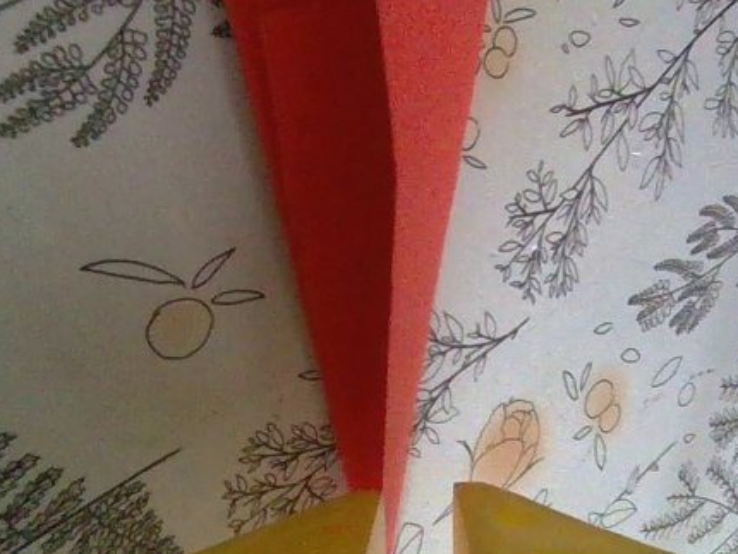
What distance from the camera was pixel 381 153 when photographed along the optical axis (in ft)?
0.298

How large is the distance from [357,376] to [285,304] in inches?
0.58

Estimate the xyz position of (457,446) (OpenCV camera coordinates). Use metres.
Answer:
(0.015, 0.029, 0.115)

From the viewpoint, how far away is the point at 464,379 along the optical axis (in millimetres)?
114

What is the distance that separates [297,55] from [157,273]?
0.107 feet

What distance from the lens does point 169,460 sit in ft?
0.290

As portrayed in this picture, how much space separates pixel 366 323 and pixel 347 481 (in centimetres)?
2.6

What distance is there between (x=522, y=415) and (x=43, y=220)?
0.283ft

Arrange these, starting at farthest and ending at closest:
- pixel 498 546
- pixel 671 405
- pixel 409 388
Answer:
pixel 671 405
pixel 409 388
pixel 498 546

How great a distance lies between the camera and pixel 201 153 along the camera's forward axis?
8.4 centimetres

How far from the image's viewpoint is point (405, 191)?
0.094 meters

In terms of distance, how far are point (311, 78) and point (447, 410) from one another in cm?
5.9

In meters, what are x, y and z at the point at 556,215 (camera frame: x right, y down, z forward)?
(0.034, -0.011, 0.119)

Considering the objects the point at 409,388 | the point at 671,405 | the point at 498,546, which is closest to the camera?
the point at 498,546

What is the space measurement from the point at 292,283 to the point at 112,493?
0.114ft

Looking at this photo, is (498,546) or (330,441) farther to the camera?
(330,441)

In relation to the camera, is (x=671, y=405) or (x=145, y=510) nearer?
(x=145, y=510)

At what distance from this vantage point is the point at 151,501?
0.088 metres

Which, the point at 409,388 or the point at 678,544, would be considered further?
the point at 678,544

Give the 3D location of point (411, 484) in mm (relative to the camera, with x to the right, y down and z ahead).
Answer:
(7, 35, 111)

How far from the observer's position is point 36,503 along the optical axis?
0.265ft

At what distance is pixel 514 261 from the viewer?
0.116 meters

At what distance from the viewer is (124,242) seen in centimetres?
8.1
